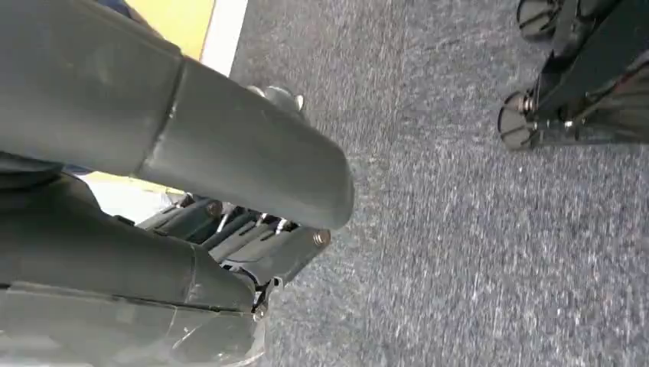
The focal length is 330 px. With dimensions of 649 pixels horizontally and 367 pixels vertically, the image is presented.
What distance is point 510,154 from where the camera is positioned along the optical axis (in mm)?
626

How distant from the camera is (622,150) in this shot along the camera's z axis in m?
0.512
